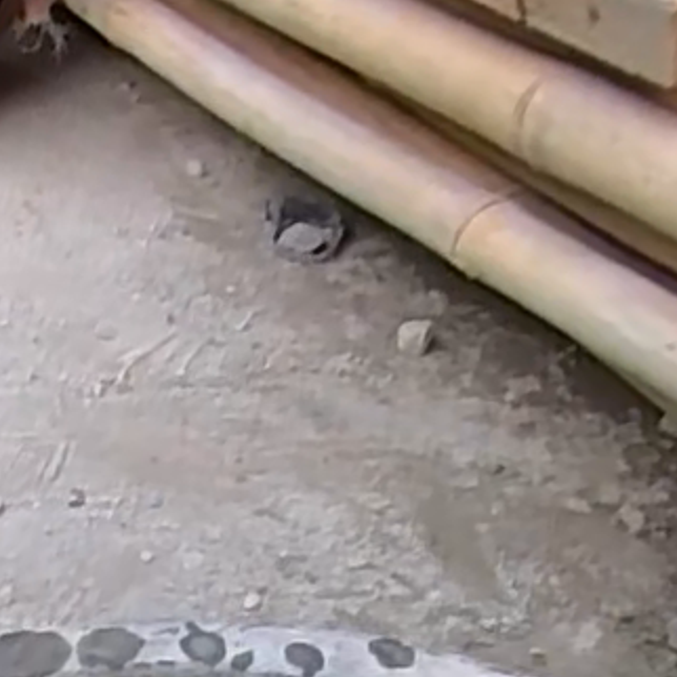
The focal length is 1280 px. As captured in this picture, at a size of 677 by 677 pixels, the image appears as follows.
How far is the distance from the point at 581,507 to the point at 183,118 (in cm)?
62.9

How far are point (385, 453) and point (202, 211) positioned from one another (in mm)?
360

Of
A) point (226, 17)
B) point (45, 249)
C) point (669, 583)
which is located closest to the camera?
point (669, 583)

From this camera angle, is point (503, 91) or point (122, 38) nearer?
point (503, 91)

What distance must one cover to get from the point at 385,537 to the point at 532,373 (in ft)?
0.766

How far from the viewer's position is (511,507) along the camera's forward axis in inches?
32.21

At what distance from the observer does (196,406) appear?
2.925ft

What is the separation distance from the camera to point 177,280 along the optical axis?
3.339 ft

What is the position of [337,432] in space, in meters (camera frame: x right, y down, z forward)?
(-0.001, 0.063, 0.873)

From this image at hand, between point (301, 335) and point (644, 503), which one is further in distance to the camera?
point (301, 335)

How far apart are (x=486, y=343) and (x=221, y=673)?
1.998ft

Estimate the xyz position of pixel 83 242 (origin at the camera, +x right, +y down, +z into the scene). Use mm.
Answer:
(-213, -80, 1052)

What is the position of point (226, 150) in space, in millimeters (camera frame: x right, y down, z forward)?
(-106, -177, 1196)

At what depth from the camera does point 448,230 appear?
78.4 centimetres

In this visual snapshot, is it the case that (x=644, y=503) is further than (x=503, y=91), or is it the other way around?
(x=644, y=503)

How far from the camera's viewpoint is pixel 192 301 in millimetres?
996

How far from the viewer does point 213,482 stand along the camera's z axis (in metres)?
0.821

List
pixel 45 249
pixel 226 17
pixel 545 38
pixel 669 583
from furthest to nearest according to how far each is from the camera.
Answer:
pixel 45 249
pixel 226 17
pixel 669 583
pixel 545 38

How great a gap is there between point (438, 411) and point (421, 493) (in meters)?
0.109

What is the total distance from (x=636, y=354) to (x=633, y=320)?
1.9 centimetres

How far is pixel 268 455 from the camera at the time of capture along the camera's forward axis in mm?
850

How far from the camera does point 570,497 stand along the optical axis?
2.738 ft

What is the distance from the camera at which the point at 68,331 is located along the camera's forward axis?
0.948 metres
